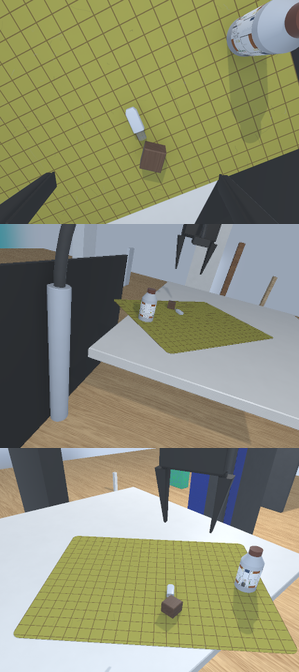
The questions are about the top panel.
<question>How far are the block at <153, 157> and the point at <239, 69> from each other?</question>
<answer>180 millimetres.</answer>
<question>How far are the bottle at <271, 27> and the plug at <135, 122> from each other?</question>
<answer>194 millimetres.</answer>
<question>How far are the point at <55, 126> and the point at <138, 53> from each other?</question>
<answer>173 millimetres.</answer>
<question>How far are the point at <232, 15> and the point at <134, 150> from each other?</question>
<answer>243 millimetres.</answer>
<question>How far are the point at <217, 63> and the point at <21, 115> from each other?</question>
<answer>307 millimetres.</answer>
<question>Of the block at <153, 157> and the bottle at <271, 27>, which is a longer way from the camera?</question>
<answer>The block.</answer>
